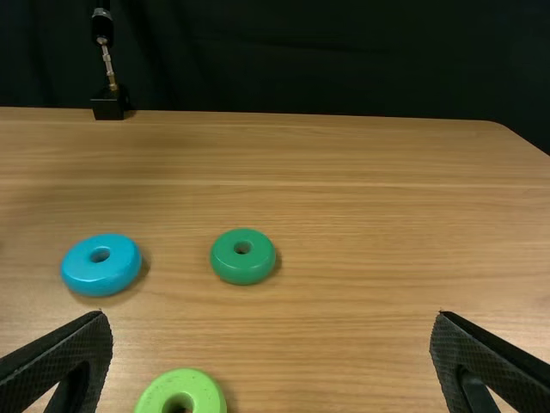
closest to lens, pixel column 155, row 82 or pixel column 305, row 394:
Pixel column 305, row 394.
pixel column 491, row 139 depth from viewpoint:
560 mm.
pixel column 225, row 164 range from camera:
450 mm.
